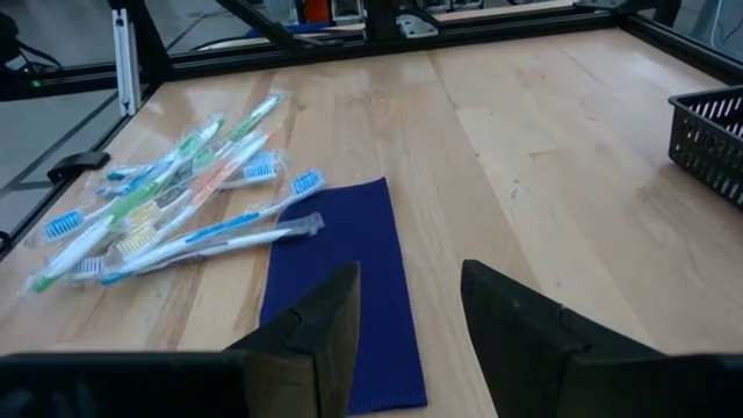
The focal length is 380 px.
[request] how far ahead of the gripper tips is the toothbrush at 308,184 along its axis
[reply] Looks like 22.2 cm.
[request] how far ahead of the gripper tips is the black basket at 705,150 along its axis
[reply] Looks like 18.4 cm.
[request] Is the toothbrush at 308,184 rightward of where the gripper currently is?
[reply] no
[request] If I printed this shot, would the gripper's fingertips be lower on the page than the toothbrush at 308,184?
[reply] Yes.
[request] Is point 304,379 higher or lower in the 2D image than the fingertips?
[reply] In the 2D image, point 304,379 appears lower than the fingertips.
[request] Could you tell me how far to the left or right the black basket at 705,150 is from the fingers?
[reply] 24.0 cm to the right, more or less.
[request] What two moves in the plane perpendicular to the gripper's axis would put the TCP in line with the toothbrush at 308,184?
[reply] Move the gripper 6.8 cm to the left and 3.8 cm down.
